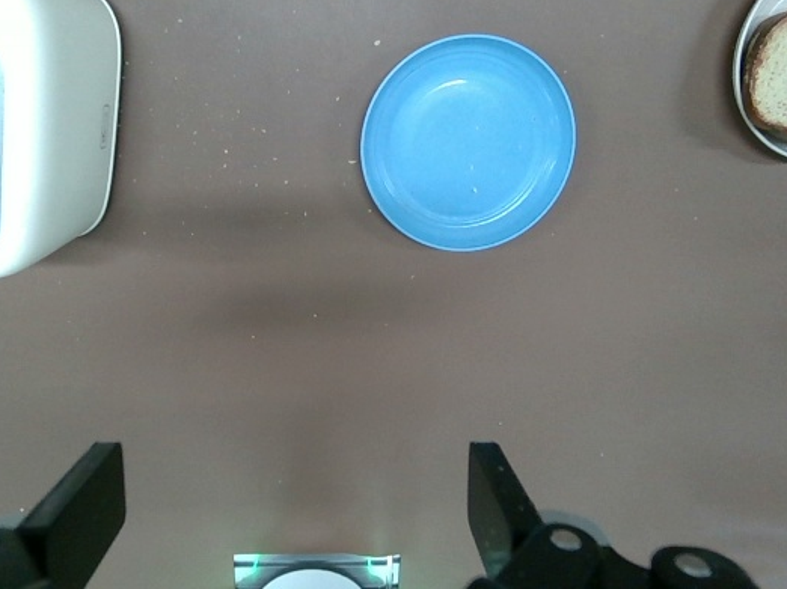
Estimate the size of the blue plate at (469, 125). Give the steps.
Real size ≈ 19.8 cm
Edges: (468, 35), (468, 249)
Apparent size = 249 - 35 = 214 px
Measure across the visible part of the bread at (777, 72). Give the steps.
Real size ≈ 10.3 cm
Edges: (777, 15), (777, 134)
Apparent size = 134 - 15 = 119 px
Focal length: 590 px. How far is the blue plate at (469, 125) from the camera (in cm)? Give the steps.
Depth = focal length * real size / apparent size = 590 * 19.8 / 214 = 54.6 cm
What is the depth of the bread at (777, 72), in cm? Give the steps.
Depth = focal length * real size / apparent size = 590 * 10.3 / 119 = 51.1 cm
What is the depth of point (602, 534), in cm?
68.5
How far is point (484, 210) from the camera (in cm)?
56.8
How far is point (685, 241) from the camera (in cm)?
59.1
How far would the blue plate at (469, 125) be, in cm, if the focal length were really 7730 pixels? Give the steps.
Depth = focal length * real size / apparent size = 7730 * 19.8 / 214 = 715.2 cm
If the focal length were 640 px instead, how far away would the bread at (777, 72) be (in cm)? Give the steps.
Depth = focal length * real size / apparent size = 640 * 10.3 / 119 = 55.4 cm
